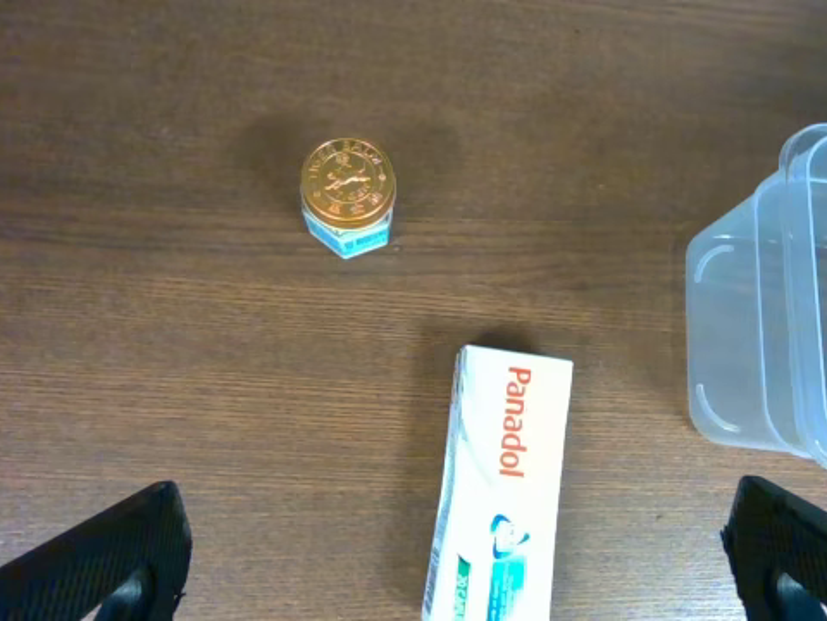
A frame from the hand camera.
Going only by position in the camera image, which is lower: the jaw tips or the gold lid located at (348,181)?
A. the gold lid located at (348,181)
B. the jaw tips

B

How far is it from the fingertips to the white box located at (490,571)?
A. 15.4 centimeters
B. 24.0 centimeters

A

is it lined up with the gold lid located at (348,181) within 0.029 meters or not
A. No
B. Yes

A

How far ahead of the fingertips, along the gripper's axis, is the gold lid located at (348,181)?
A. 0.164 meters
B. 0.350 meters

A

